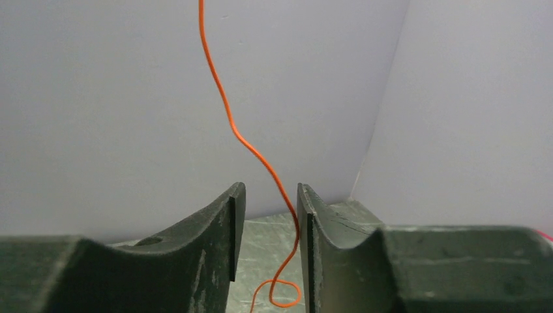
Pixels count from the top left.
The point at (x=203, y=182) sits 63.8 centimeters from the camera.
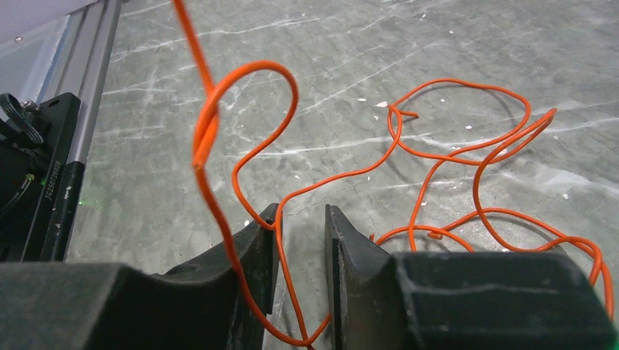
The point at (x=279, y=30) sits 25.6 centimeters from the camera.
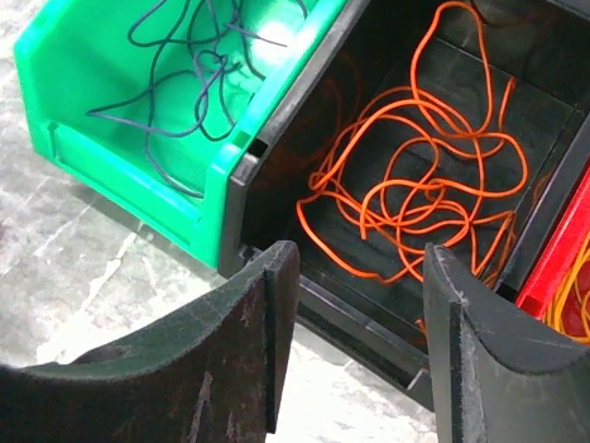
The point at (x=84, y=62) sits 28.5 centimeters from the camera.
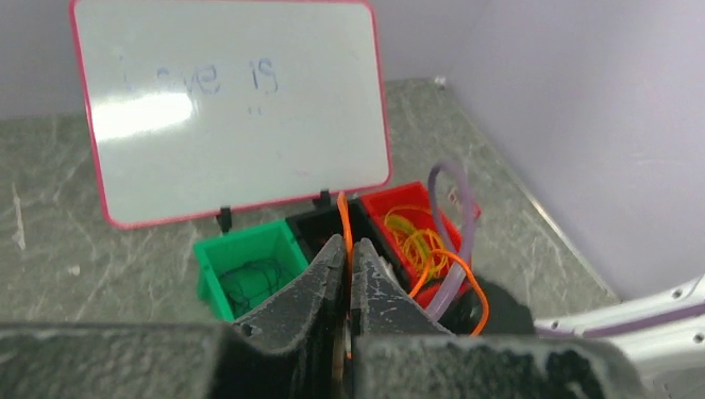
The point at (x=594, y=190) sits 86.1 centimeters from the camera.
